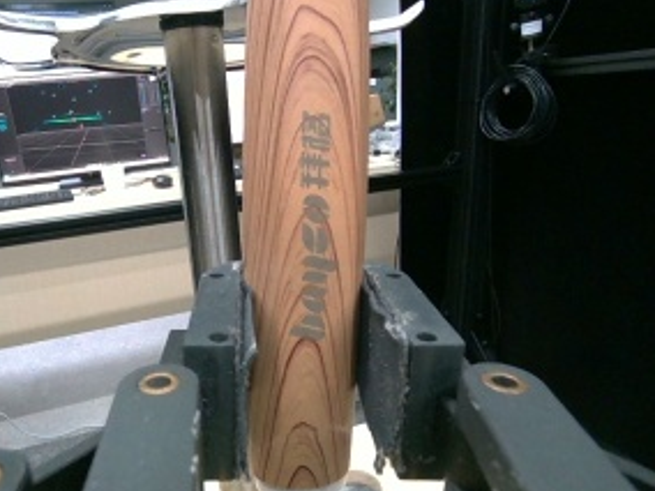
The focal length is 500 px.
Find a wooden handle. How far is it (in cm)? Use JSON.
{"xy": [307, 222], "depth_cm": 9.2}
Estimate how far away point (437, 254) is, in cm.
151.2
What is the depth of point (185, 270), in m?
1.74
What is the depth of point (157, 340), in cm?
237.6
